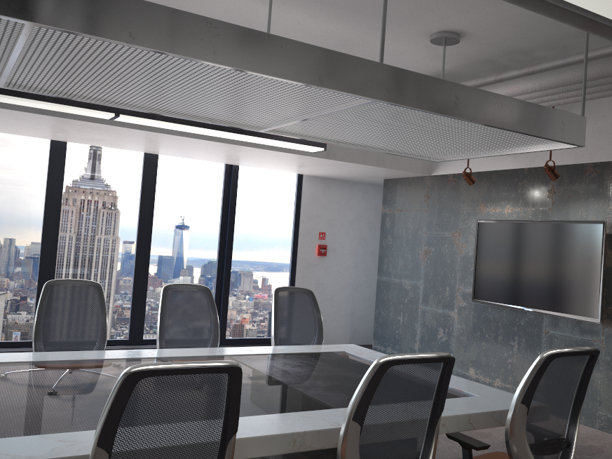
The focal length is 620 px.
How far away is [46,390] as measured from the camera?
3.03 m

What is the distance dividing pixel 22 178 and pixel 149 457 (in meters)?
6.22

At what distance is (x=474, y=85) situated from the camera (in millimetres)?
5740

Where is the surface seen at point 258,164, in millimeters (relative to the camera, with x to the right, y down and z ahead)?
(-636, -869, 8266)

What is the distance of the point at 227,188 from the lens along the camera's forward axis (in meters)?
8.72

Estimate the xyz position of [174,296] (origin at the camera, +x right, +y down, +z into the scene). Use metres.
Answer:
(-0.99, 0.50, 4.71)

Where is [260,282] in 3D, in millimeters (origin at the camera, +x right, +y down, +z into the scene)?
(-656, 755, 8967)

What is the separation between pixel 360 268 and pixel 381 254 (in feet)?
3.33

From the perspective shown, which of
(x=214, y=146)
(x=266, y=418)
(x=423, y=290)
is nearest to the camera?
(x=266, y=418)

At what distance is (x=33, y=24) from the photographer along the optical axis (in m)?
2.31

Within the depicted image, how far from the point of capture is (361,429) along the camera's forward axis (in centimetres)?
240

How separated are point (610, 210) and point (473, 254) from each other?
1.78 meters

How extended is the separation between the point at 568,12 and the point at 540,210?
373cm

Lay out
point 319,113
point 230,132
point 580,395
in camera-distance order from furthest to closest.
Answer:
point 230,132
point 319,113
point 580,395

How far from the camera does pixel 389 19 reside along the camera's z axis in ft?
15.9

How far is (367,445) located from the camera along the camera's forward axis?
2.51 m

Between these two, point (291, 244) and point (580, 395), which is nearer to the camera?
point (580, 395)

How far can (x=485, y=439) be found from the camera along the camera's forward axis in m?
5.32

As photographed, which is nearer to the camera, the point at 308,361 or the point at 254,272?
the point at 308,361

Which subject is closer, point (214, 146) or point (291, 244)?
point (214, 146)

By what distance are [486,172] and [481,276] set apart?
48.4 inches

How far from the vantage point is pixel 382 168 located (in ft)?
25.4

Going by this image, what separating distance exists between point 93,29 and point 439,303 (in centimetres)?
617
